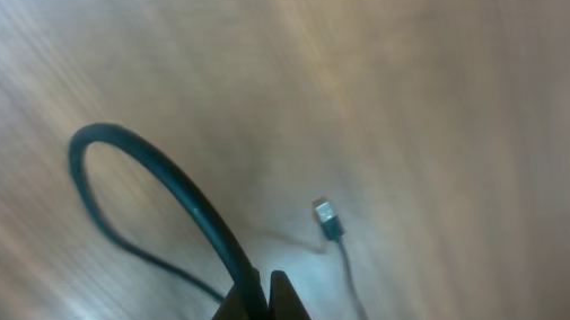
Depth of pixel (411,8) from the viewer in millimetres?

about 260 mm

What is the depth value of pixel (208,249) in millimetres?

about 271 mm

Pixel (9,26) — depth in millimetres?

about 180 mm

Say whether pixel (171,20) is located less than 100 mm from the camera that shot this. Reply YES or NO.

NO

